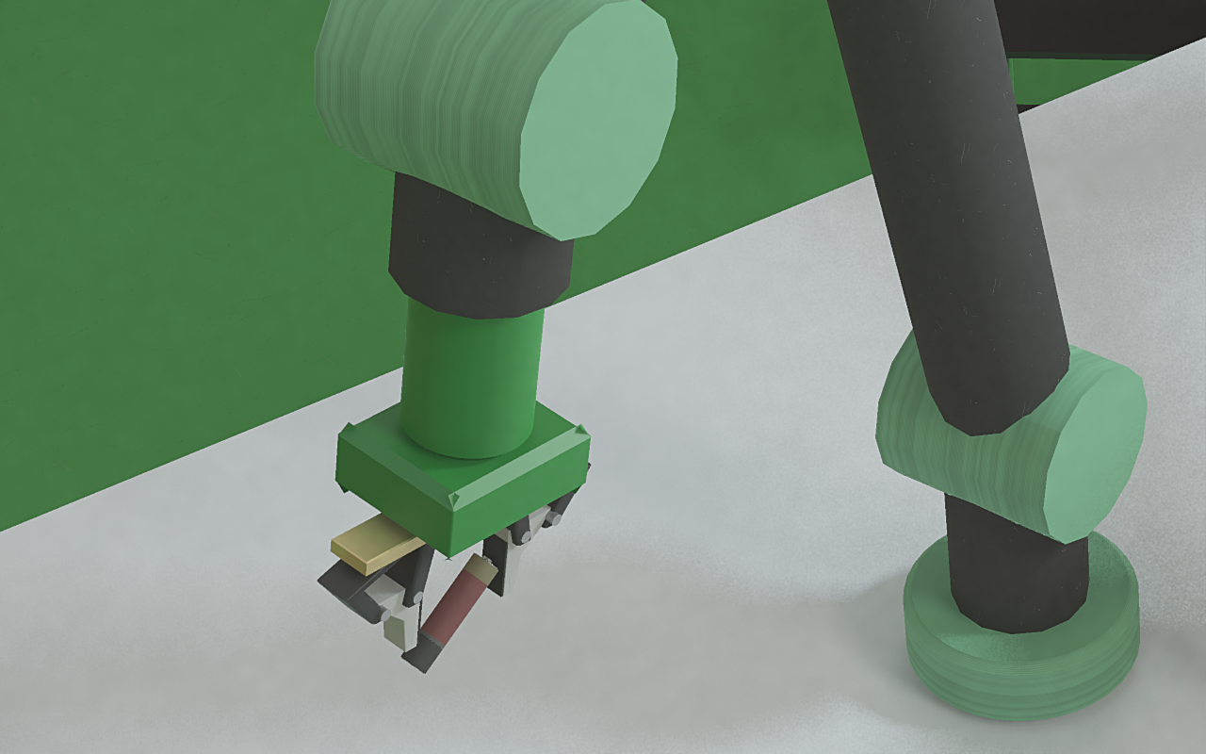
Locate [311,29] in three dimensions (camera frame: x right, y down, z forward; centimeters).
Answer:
(-28.5, -33.9, 378.9)

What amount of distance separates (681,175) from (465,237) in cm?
234.1

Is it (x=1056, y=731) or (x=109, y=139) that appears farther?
(x=109, y=139)

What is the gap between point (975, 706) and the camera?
165.8cm

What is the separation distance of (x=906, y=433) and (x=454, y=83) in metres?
0.478

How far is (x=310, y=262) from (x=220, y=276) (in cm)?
8.2

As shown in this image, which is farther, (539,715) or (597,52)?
(539,715)

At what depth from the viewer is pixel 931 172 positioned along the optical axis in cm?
146.1

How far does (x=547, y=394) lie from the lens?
6.114 feet

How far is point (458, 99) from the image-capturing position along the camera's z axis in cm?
116.9

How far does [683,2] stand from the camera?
3757mm

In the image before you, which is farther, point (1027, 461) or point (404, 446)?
point (1027, 461)

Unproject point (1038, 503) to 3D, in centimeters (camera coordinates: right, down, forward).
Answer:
(17.6, 5.1, 157.1)

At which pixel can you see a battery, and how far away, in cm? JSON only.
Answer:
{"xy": [450, 612], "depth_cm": 132.6}

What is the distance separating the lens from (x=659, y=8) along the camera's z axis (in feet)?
12.315

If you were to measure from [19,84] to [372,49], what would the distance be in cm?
263.7

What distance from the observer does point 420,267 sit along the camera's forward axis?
1222 millimetres

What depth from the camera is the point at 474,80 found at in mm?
1166
